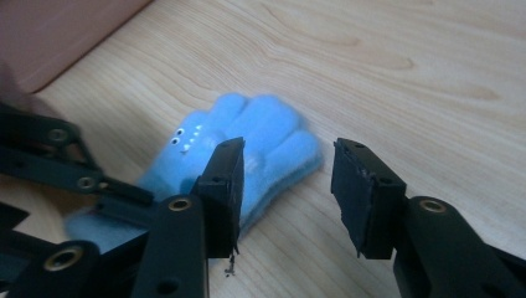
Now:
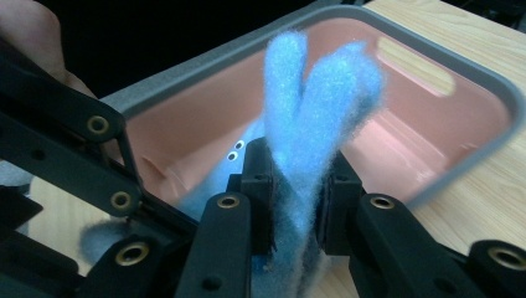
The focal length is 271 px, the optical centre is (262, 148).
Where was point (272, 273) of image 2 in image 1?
moved
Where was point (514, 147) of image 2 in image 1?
out of view
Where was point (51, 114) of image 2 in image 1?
on the gripper
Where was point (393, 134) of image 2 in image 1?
out of view
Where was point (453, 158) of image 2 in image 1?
out of view
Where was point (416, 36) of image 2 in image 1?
out of view
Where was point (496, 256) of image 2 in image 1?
on the gripper
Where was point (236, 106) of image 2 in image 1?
out of view
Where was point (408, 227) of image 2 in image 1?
on the gripper
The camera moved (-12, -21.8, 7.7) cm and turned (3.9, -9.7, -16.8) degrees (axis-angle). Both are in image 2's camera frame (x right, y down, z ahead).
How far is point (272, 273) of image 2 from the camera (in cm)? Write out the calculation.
Match in image 1: it moved, so can't triangulate
Depth by eye ≈ 8.3 cm
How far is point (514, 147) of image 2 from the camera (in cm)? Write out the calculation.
Match in image 1: out of view, so can't triangulate
Depth by eye ≈ 24.3 cm
